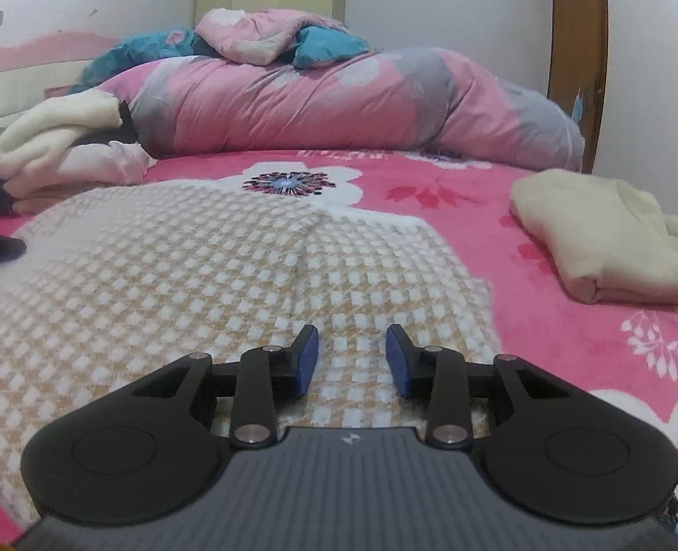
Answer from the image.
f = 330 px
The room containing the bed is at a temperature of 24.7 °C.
I'm trying to tell which is farther from the camera, the rolled pink quilt at [345, 109] or the folded cream garment at [615, 244]. Tell me briefly. The rolled pink quilt sits farther back.
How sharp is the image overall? Slightly soft and hazy
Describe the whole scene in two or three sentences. A black gripper with blue-tipped fingers faces a tan-and-white textured knit item spread on a bed with a bright pink floral cover. Folded cream and pale garments lie to either side. A bulky pink and grey quilt is bundled at the back, with more pink and blue bedding on top of it.
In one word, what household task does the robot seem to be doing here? Folding
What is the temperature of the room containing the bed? The room is at 24.7 °C.
